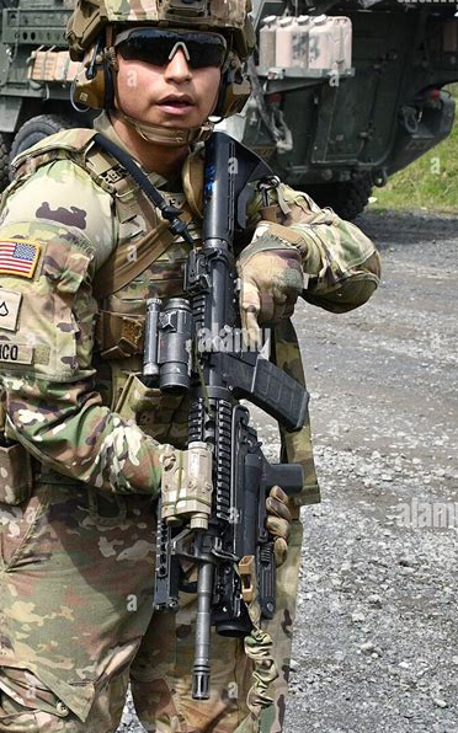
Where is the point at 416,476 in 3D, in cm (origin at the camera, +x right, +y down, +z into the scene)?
(87, 51, 627)

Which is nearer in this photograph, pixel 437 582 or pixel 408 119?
pixel 437 582

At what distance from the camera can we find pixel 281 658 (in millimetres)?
2800

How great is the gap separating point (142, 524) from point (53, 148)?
0.75 meters

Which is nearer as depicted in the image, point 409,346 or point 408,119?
point 409,346

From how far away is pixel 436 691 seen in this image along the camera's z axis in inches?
165

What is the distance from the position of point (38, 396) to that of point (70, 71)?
36.5 ft

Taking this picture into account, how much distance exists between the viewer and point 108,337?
8.44 feet

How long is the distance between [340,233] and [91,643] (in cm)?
100

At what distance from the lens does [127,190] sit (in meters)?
2.55

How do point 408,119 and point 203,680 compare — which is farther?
point 408,119

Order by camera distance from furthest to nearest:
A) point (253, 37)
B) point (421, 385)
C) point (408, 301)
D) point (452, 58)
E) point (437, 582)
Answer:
point (452, 58)
point (408, 301)
point (421, 385)
point (437, 582)
point (253, 37)

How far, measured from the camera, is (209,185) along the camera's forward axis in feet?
8.74

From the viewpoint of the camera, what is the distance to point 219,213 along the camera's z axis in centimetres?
264

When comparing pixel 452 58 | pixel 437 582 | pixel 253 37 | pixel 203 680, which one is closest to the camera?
pixel 203 680

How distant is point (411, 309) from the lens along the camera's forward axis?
10.3 meters

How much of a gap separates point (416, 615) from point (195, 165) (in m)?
2.53

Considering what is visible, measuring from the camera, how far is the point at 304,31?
476 inches

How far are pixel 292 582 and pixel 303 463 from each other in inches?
10.2

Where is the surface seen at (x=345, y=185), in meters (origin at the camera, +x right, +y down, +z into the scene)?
(1.29, -2.02, 15.01)

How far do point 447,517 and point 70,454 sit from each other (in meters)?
3.63

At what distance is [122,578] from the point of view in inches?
104

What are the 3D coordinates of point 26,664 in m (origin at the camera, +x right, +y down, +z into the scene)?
(-0.38, 0.56, 2.52)
